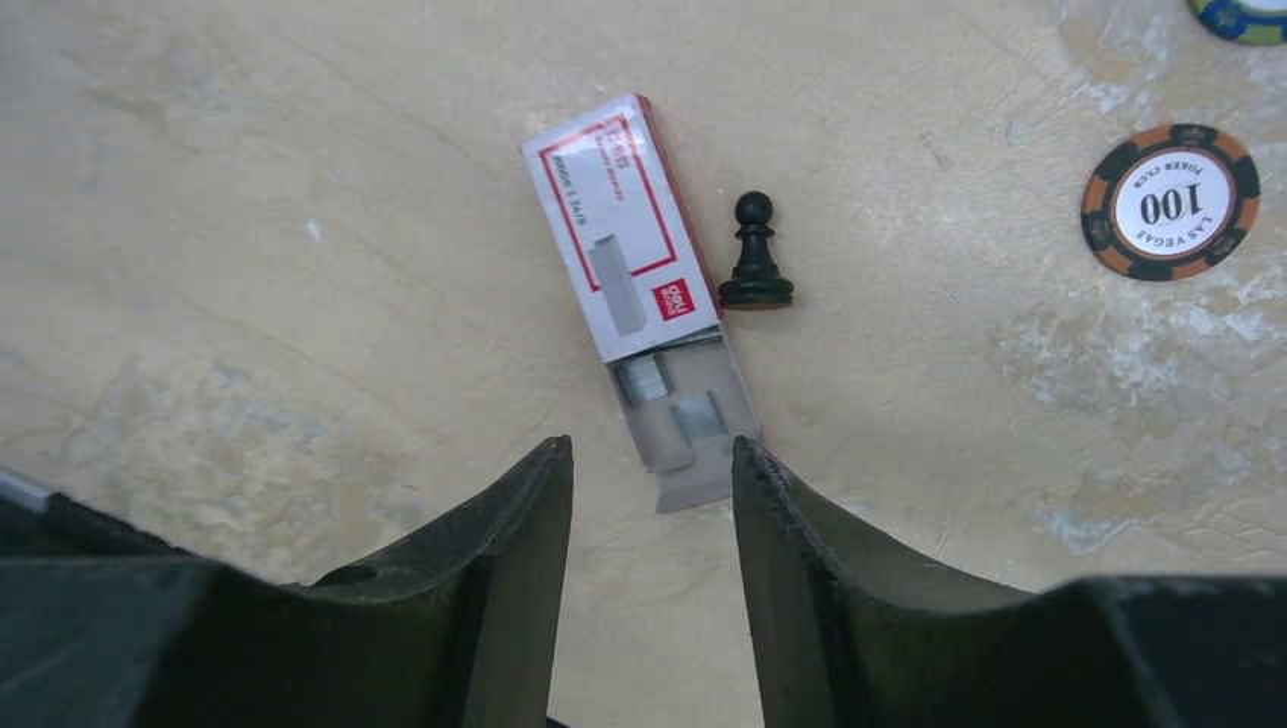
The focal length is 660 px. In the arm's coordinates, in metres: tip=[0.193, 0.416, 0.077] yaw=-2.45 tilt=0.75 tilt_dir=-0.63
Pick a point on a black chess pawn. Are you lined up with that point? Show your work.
Black chess pawn: pixel (755, 258)
Spot straight below the gripper: (693, 438)
Offset right in the picture ≈ 0.020 m
Offset up in the picture ≈ 0.054 m
Picture right, in the arm's axes = (cos(yaw), sin(yaw)) = (cos(-2.45), sin(-2.45)) = (-0.770, -0.638)
Picture up, in the arm's axes = (-sin(yaw), cos(yaw)) = (0.638, -0.770)
Move = offset right × picture right + offset up × picture up = 0.020 × (-0.770, -0.638) + 0.054 × (0.638, -0.770) = (0.019, -0.054) m
New position = tip + move = (0.193, 0.416) + (0.019, -0.054) = (0.212, 0.362) m
Length of the move = √(0.019² + (-0.054)²) = 0.057 m
Lined up (within 0.02 m)? 0.057 ≥ 0.02, so no
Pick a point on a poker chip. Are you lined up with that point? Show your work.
Poker chip: pixel (1170, 200)
Spot straight below the gripper: (693, 438)
Offset right in the picture ≈ 0.126 m
Offset up in the picture ≈ 0.068 m
Picture right, in the arm's axes = (cos(yaw), sin(yaw)) = (cos(-2.45), sin(-2.45)) = (-0.770, -0.638)
Picture up, in the arm's axes = (-sin(yaw), cos(yaw)) = (0.638, -0.770)
Move = offset right × picture right + offset up × picture up = 0.126 × (-0.770, -0.638) + 0.068 × (0.638, -0.770) = (-0.054, -0.133) m
New position = tip + move = (0.193, 0.416) + (-0.054, -0.133) = (0.139, 0.283) m
Length of the move = √((-0.054)² + (-0.133)²) = 0.144 m
Lined up (within 0.02 m)? 0.144 ≥ 0.02, so no
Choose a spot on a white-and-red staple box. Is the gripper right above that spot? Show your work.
White-and-red staple box: pixel (619, 228)
Spot straight below the gripper: (693, 438)
Offset right in the picture ≈ -0.017 m
Offset up in the picture ≈ 0.064 m
Picture right, in the arm's axes = (cos(yaw), sin(yaw)) = (cos(-2.45), sin(-2.45)) = (-0.770, -0.638)
Picture up, in the arm's axes = (-sin(yaw), cos(yaw)) = (0.638, -0.770)
Move = offset right × picture right + offset up × picture up = -0.017 × (-0.770, -0.638) + 0.064 × (0.638, -0.770) = (0.054, -0.038) m
New position = tip + move = (0.193, 0.416) + (0.054, -0.038) = (0.247, 0.378) m
Length of the move = √(0.054² + (-0.038)²) = 0.066 m
Lined up (within 0.02 m)? 0.066 ≥ 0.02, so no
